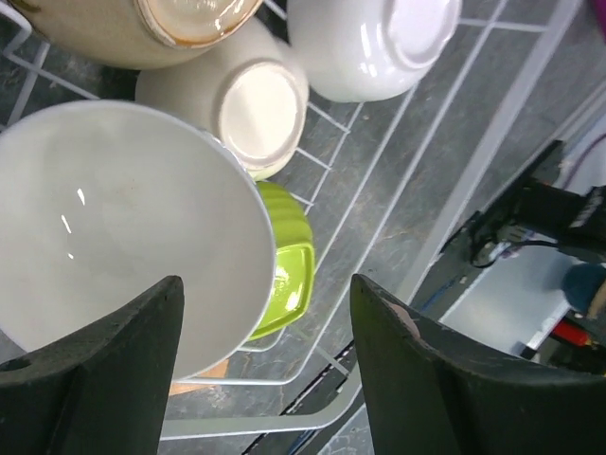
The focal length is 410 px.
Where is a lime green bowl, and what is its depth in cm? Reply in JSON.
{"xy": [292, 289], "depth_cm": 25.5}
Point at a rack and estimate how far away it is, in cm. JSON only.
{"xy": [184, 428], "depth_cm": 18.4}
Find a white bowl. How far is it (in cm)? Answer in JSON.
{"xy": [111, 199], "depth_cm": 17.5}
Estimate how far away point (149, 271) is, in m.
0.193
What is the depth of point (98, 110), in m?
0.141
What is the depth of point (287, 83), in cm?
20.1
